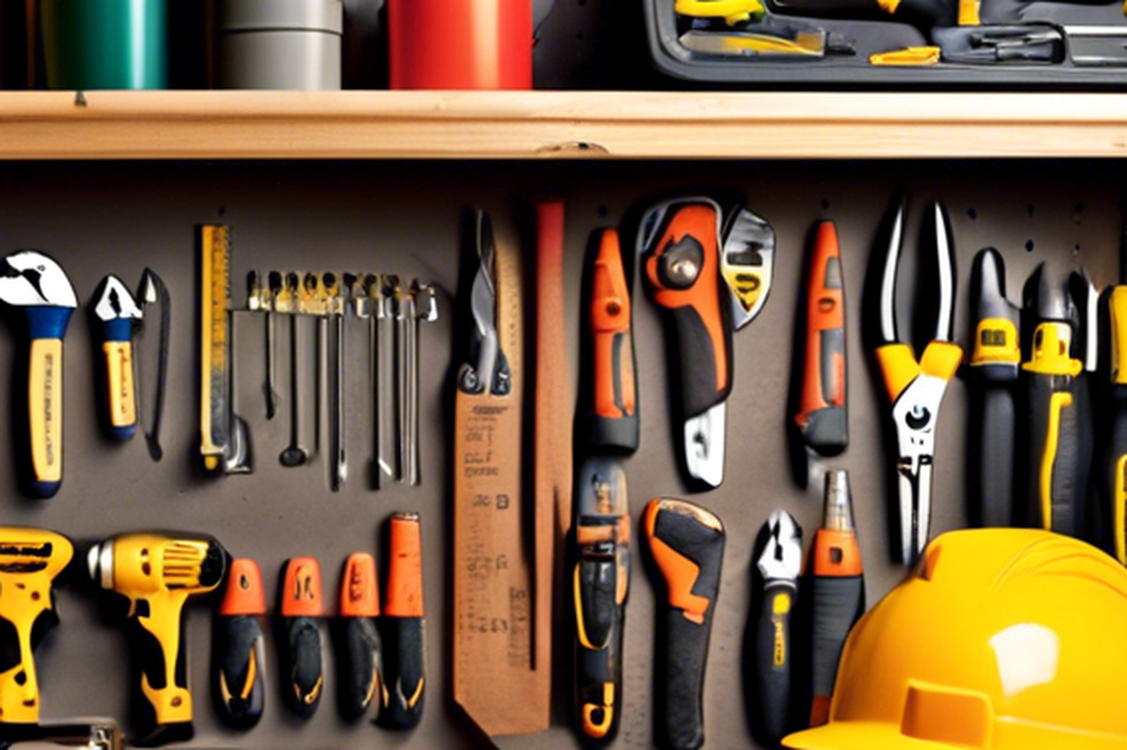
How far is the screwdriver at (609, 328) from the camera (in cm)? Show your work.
Edge pixels: (609, 227), (609, 455)
Real size parallel to the image plane ≈ 23.7 cm
Apparent size = 455 - 227 = 228 px
Focal length ≈ 1940 px
Distance from the camera = focal length × real size / apparent size = 1940 × 23.7 / 228 = 201.7 cm
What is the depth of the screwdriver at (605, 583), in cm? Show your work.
Edge pixels: (605, 456), (594, 747)
Real size parallel to the image plane ≈ 30.3 cm
Apparent size = √((605 - 594)² + (747 - 456)²) = 291 px
Distance from the camera = focal length × real size / apparent size = 1940 × 30.3 / 291 = 202.0 cm
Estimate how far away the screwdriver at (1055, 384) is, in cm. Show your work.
Edge pixels: (1052, 266), (1055, 532)
Real size parallel to the image plane ≈ 27.3 cm
Apparent size = √((1055 - 1052)² + (532 - 266)²) = 266 px
Distance from the camera = focal length × real size / apparent size = 1940 × 27.3 / 266 = 199.1 cm
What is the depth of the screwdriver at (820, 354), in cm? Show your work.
Edge pixels: (815, 224), (821, 456)
Real size parallel to the image plane ≈ 24.1 cm
Apparent size = √((821 - 815)² + (456 - 224)²) = 232 px
Distance from the camera = focal length × real size / apparent size = 1940 × 24.1 / 232 = 201.5 cm
